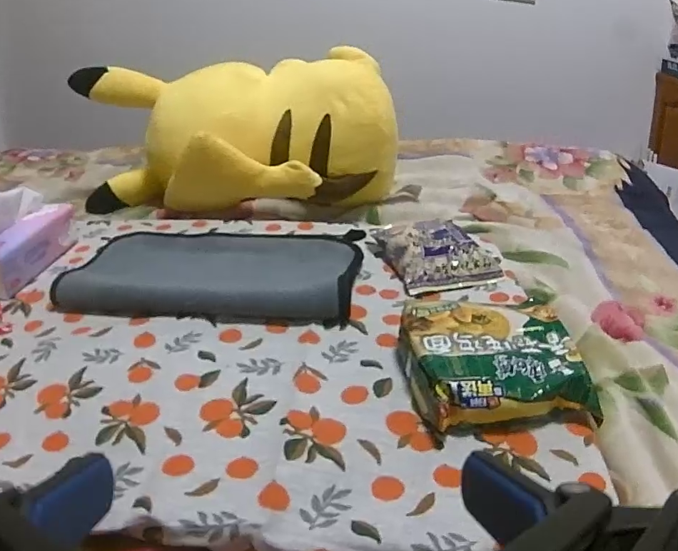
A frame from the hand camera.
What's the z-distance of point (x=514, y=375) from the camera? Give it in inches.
14.3in or so.
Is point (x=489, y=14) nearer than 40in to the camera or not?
No.
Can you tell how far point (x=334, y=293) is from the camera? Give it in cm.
That's 47.2cm.
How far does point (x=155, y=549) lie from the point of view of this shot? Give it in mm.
Around 281mm.
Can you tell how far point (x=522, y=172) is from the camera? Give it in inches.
I'd estimate 39.0in.
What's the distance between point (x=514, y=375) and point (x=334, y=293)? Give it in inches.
I'd say 7.0in.
